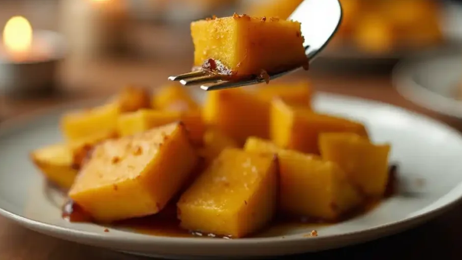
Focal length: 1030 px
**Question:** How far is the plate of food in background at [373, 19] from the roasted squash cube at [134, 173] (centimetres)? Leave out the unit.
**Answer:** 34.8

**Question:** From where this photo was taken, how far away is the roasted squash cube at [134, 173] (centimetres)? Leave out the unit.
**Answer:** 42.2

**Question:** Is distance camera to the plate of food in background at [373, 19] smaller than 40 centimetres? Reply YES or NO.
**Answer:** NO.

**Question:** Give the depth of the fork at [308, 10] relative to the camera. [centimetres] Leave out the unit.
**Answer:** 48.1

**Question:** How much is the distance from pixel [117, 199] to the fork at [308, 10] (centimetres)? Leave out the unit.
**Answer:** 12.9

